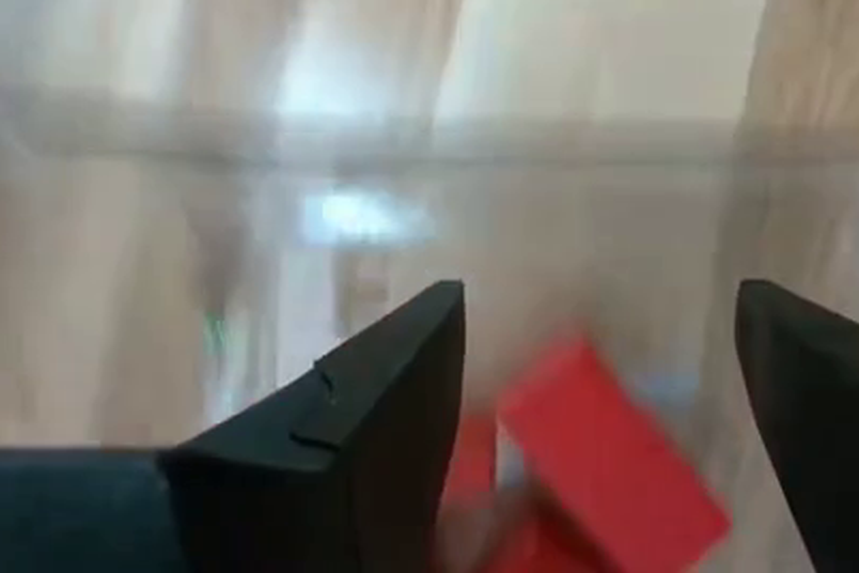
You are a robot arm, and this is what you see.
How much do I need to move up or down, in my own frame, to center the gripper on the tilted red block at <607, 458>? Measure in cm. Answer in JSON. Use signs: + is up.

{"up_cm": -6.4}

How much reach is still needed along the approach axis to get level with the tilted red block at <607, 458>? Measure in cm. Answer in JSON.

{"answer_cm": 4.3}

